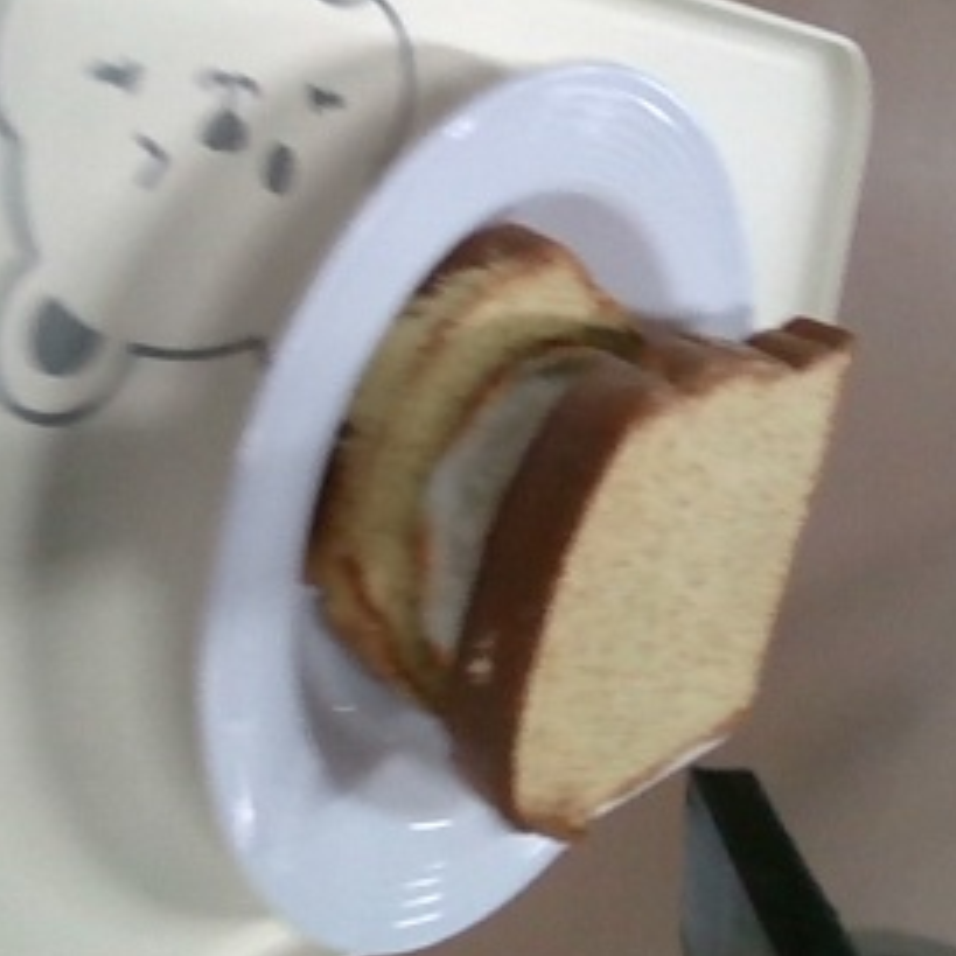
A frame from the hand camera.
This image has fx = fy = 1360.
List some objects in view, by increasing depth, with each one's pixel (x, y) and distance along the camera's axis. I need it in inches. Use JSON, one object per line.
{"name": "bread slice", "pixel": [635, 562], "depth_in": 11.4}
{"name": "white plate", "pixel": [341, 800], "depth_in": 12.2}
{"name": "bread slice", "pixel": [506, 295], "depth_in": 12.3}

